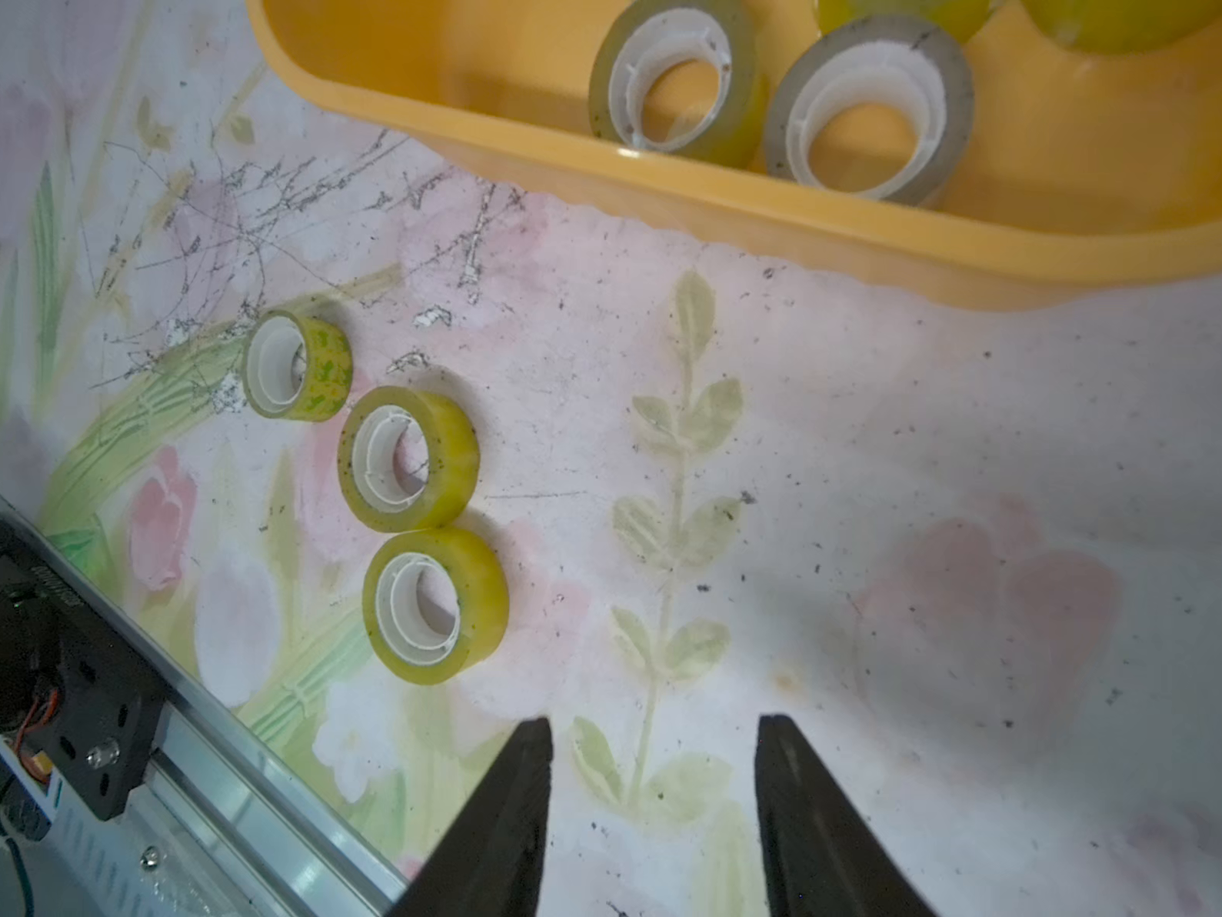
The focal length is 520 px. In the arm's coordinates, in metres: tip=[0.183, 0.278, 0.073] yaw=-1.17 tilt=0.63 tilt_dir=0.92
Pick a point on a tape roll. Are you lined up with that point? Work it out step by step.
Tape roll: at (663, 33)
Where the gripper would land if it went straight down: (723, 652)
Gap right in the picture ~ -0.010 m
Gap up in the picture ~ 0.165 m
Picture right, in the arm's axes = (cos(yaw), sin(yaw)) = (cos(-1.17), sin(-1.17)) = (0.390, -0.921)
Picture up, in the arm's axes = (-sin(yaw), cos(yaw)) = (0.921, 0.390)
Move = gap right * picture right + gap up * picture up = -0.010 * (0.390, -0.921) + 0.165 * (0.921, 0.390) = (0.148, 0.074) m
Goal = tip + move = (0.183, 0.278) + (0.148, 0.074) = (0.331, 0.352) m
Length of the move = sqrt(0.148**2 + 0.074**2) = 0.165 m
Lined up (within 0.02 m)? 0.165 >= 0.02, so no
